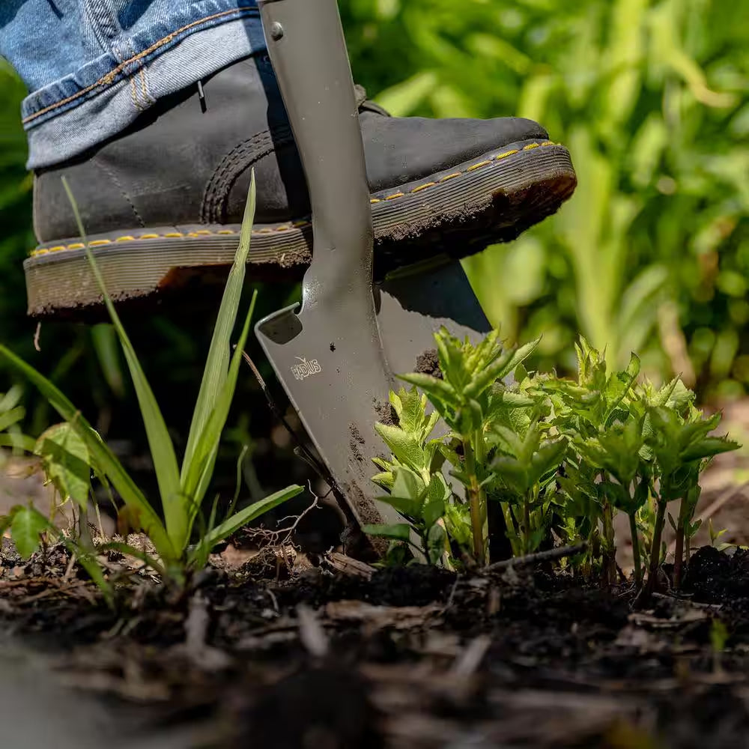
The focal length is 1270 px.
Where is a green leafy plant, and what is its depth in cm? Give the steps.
Pixel: (549, 458)
Edge pixels: (381, 437), (735, 449)
Apparent size = sqrt((735 - 381)**2 + (449 - 437)**2) = 354 px
Real size ~ 16.1 cm
Distance from the camera = focal length * real size / apparent size = 1270 * 16.1 / 354 = 57.8 cm
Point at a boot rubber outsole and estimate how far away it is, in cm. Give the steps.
Pixel: (286, 245)
Edge pixels: (28, 290), (574, 185)
Apparent size = sqrt((574 - 28)**2 + (290 - 185)**2) = 556 px
Real size ~ 31.8 cm
Distance from the camera = focal length * real size / apparent size = 1270 * 31.8 / 556 = 72.6 cm
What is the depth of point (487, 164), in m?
0.693
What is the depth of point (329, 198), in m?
0.683
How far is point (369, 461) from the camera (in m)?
0.657
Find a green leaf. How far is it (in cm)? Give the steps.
Pixel: (146, 407)
Edge pixels: (65, 180), (182, 533)
Apparent size = sqrt((182 - 65)**2 + (533 - 180)**2) = 372 px
Real size ~ 15.8 cm
Distance from the camera = focal length * real size / apparent size = 1270 * 15.8 / 372 = 53.9 cm
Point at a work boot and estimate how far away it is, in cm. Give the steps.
Pixel: (208, 174)
Edge pixels: (36, 219), (568, 162)
Apparent size = sqrt((568 - 36)**2 + (219 - 162)**2) = 535 px
Real size ~ 31.0 cm
Distance from the camera = focal length * real size / apparent size = 1270 * 31.0 / 535 = 73.6 cm
